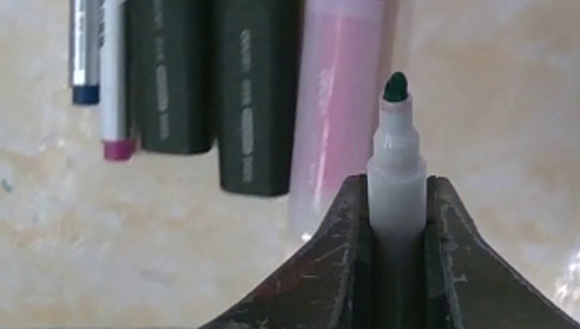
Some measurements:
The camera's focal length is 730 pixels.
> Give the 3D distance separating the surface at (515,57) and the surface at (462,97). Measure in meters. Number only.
0.021
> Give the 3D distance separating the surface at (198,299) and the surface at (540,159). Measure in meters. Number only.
0.129
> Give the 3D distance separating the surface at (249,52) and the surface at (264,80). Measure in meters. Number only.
0.010
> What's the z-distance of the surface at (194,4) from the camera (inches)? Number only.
9.0
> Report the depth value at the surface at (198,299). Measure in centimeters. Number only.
26.7
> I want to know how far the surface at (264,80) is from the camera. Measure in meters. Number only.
0.225
